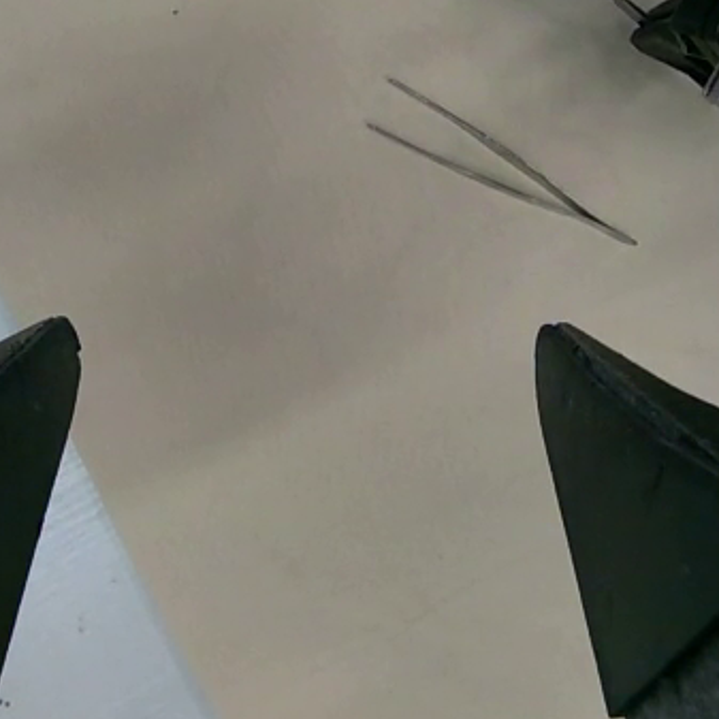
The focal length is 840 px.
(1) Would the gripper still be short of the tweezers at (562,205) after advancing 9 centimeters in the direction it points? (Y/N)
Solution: Y
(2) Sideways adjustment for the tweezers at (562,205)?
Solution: My estimate is 102 millimeters right.
